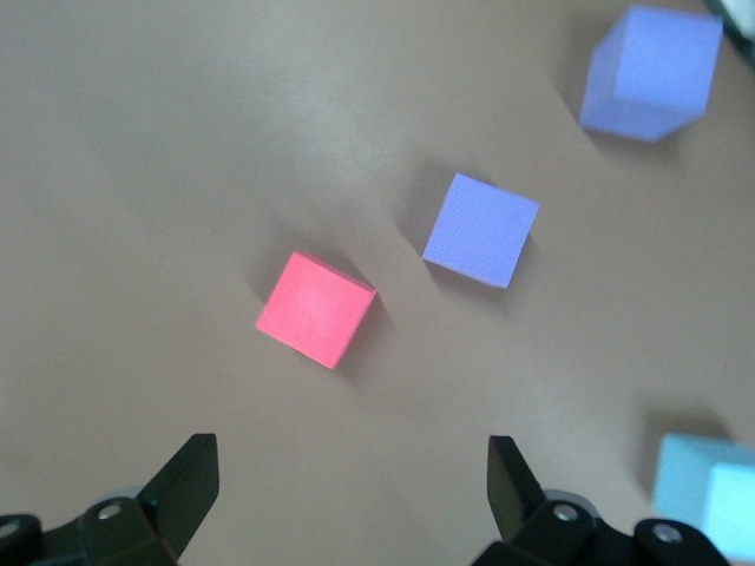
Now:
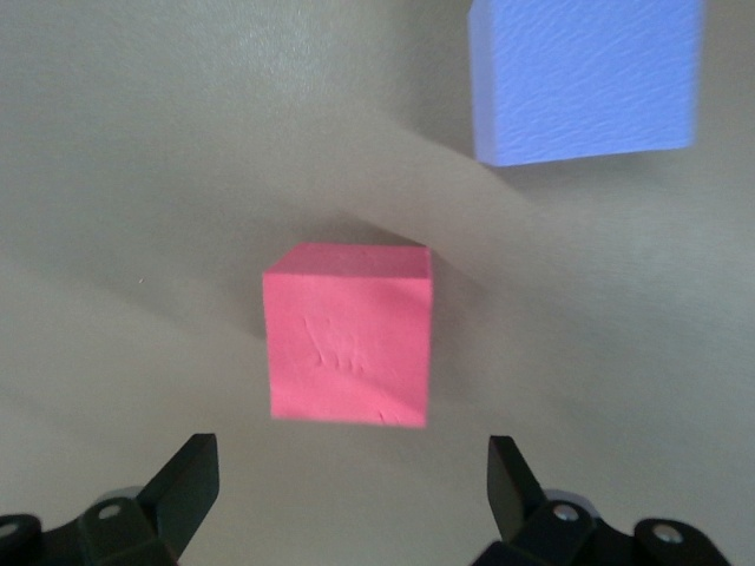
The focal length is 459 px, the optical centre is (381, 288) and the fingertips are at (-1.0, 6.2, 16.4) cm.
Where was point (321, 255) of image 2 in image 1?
[322, 262]
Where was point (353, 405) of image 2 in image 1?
[300, 339]
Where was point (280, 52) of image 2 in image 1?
[351, 158]
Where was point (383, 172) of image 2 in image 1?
[373, 240]
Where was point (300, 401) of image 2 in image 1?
[274, 324]
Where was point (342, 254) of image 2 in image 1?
[332, 268]
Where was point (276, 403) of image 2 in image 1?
[261, 320]
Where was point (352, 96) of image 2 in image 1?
[375, 196]
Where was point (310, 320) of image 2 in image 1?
[304, 285]
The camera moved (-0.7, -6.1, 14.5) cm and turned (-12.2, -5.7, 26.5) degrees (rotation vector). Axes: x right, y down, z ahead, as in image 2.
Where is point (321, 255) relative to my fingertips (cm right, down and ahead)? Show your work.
In image 1: (322, 262)
Lens distortion: small
Corrected for the turn = (322, 262) rotated by (12.2, 5.7, -26.5) degrees = (337, 185)
Parallax in y = 185 - 255 = -70 px
Pixels from centre = 185 - 288 = -103 px
Depth = (focal length · move down - pixels from centre · move ahead) / parallax = (459 · (-6.1) - (-103) · 14.5) / (-70) = (-2799.9 - (-1493.5)) / (-70) = -1306.4 / (-70) = 18.7 cm
Right of the camera = (x - centre x) · depth / focal length = (321 - 381) · 18.7 / 459 = -2.4 cm
Down from the camera = (y - centre y) · depth / focal length = (255 - 288) · 18.7 / 459 = -1.3 cm
Offset = (right, down, depth) - fingertips = (-2.4, -1.3, 18.7) - (-1.0, 6.2, 16.4) = (-1.4, -7.5, 2.3) cm
Between the fingers? no
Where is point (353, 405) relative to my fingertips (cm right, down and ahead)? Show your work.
In image 1: (300, 339)
Lens distortion: small
Corrected for the turn = (300, 339) rotated by (12.2, 5.7, -26.5) degrees = (354, 264)
Parallax in y = 264 - 405 = -141 px
Pixels from centre = 264 - 288 = -24 px
Depth = (focal length · move down - pixels from centre · move ahead) / parallax = (459 · (-6.1) - (-24) · 14.5) / (-141) = (-2799.9 - (-348)) / (-141) = -2451.9 / (-141) = 17.4 cm
Right of the camera = (x - centre x) · depth / focal length = (353 - 381) · 17.4 / 459 = -1.1 cm
Down from the camera = (y - centre y) · depth / focal length = (405 - 288) · 17.4 / 459 = 4.4 cm
Offset = (right, down, depth) - fingertips = (-1.1, 4.4, 17.4) - (-1.0, 6.2, 16.4) = (-0.1, -1.8, 1.0) cm
Between the fingers? maybe
